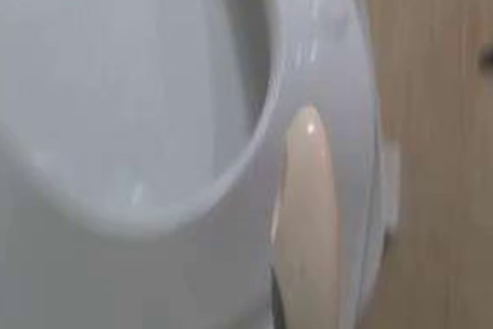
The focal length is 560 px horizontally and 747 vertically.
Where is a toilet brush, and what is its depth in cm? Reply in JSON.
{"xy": [303, 257], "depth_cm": 18.9}
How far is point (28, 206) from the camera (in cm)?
28.6
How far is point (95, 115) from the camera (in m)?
0.384
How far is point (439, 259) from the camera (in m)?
0.726
